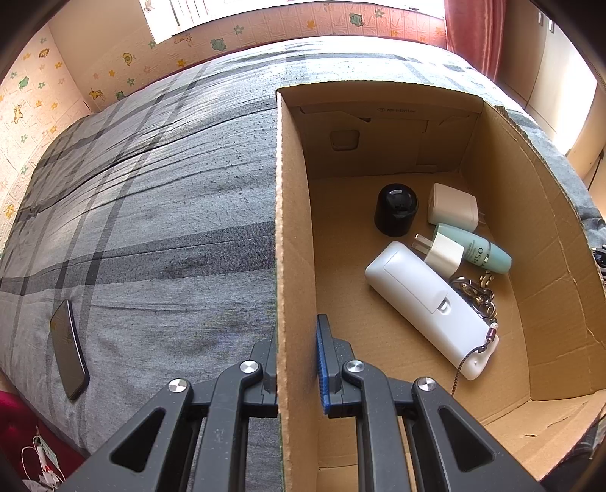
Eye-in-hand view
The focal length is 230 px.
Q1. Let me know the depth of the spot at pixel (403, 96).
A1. 158mm

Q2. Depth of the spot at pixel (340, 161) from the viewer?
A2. 228mm

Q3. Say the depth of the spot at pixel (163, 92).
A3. 506mm

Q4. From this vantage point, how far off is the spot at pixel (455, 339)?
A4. 141mm

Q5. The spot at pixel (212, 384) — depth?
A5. 72mm

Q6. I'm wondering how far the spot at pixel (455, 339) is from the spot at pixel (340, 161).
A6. 202mm

